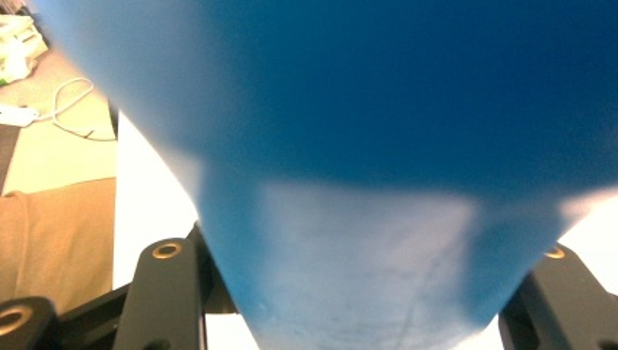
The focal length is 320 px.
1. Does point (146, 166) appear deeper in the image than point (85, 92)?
no
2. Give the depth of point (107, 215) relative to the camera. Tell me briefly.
Somewhere near 349 mm.
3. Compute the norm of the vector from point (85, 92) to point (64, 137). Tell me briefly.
Straight line: 276 mm.
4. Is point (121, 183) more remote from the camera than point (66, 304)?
no
